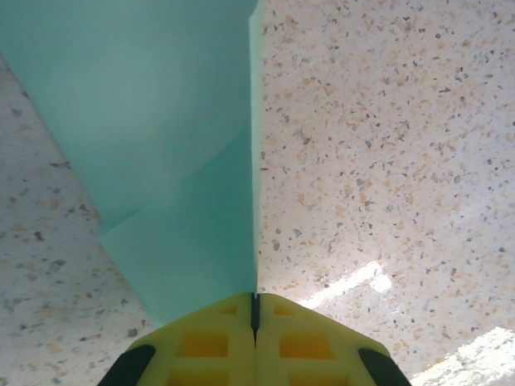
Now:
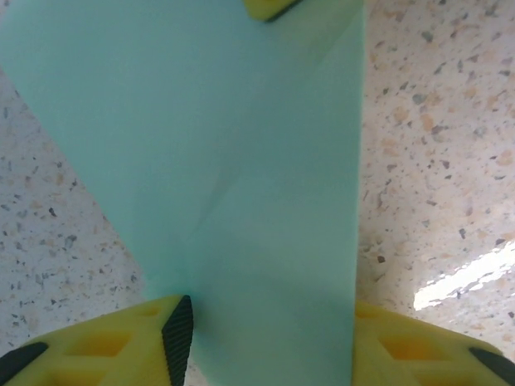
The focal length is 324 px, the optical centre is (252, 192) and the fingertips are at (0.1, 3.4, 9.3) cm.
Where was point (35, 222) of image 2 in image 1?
[14, 245]
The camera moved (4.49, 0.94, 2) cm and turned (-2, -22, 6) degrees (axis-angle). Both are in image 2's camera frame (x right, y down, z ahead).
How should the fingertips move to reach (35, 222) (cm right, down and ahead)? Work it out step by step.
In image 1: (14, 245)
Lens distortion: small
Without the rotation = (14, 245) rotated by (2, 22, -6) degrees = (175, 240)
Shift in x = 175 - 35 = 140 px
Pixels from centre = 175 - 252 = -77 px
Depth = (focal length * move right - pixels from centre * move ahead) / shift = (324 * 4.49 - (-77) * 2) / 140 = (1454.76 - (-154)) / 140 = 1608.76 / 140 = 11.5 cm
Right of the camera = (x - centre x) * depth / focal length = (35 - 252) * 11.5 / 324 = -7.7 cm
Down from the camera = (y - centre y) * depth / focal length = (222 - 192) * 11.5 / 324 = 1.1 cm
Offset = (right, down, depth) - fingertips = (-7.7, 1.1, 11.5) - (0.1, 3.4, 9.3) = (-7.8, -2.3, 2.2) cm
Between the fingers? no
